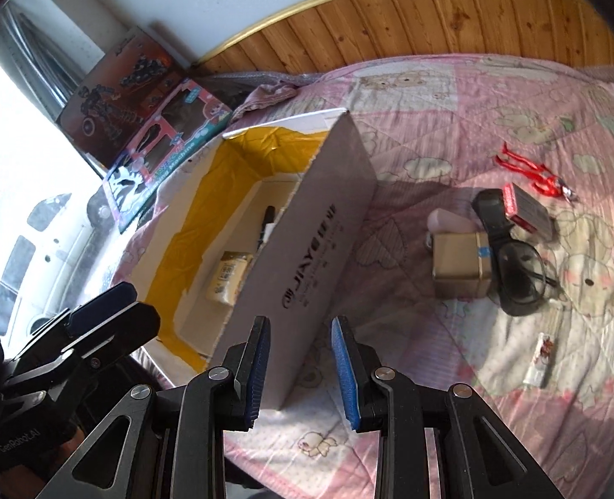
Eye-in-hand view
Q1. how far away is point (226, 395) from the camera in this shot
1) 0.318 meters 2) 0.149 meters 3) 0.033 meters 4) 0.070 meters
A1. 4

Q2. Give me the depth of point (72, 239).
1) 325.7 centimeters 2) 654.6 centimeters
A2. 1

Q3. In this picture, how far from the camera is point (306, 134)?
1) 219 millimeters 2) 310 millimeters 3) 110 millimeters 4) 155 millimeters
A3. 2

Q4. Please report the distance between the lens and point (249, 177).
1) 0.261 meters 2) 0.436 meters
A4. 2

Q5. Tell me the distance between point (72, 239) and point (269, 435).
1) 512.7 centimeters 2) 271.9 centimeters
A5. 1

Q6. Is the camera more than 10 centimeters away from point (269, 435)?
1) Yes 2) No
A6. 1

